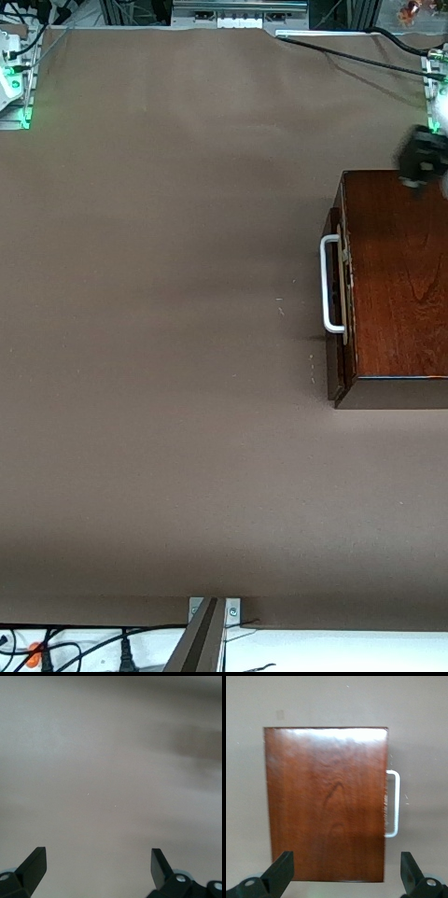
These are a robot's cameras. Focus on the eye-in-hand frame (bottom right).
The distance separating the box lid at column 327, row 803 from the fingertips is 23.5 centimeters.
